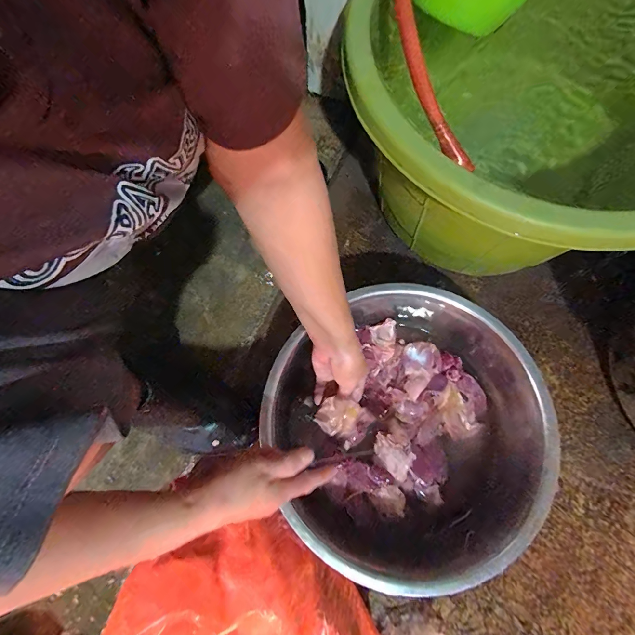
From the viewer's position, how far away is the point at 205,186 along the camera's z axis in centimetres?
63.6

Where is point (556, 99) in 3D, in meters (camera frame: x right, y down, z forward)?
(0.324, -0.296, 0.484)

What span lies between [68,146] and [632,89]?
24.66 inches

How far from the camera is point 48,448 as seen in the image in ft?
0.499

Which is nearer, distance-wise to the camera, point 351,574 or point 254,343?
point 351,574

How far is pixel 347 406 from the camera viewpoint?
1.648 ft

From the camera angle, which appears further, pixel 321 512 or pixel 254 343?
pixel 254 343

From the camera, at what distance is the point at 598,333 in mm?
571

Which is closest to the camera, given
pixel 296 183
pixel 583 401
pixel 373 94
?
pixel 296 183

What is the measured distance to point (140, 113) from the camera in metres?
0.192

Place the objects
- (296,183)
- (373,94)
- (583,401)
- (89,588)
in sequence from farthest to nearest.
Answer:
(583,401)
(89,588)
(373,94)
(296,183)

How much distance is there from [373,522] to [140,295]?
0.489 meters

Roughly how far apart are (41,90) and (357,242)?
537mm

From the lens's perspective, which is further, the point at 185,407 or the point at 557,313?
the point at 557,313

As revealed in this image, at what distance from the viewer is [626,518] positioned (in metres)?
0.522

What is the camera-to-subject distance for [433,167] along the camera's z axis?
1.188 ft

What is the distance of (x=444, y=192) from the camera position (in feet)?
1.195

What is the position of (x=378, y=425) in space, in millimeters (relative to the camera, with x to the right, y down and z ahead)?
(92, 162, 537)

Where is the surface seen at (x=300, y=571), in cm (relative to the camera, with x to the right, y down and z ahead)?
(-2.0, 29.5, 41.5)

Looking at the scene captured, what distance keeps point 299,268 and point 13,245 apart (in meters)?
0.249

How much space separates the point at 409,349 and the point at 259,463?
30.9 cm

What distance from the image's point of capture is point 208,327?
0.578m

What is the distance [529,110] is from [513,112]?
19 millimetres
